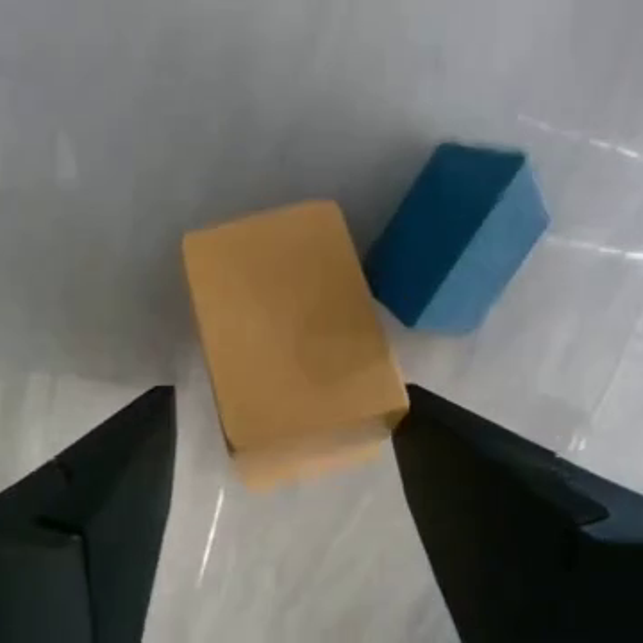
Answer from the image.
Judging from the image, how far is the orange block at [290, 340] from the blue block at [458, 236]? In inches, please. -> roughly 1.3 inches
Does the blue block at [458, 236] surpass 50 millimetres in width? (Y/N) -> N
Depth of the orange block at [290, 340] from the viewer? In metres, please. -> The depth is 0.088 metres.
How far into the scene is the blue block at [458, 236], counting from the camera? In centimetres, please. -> That's 9.5 centimetres.
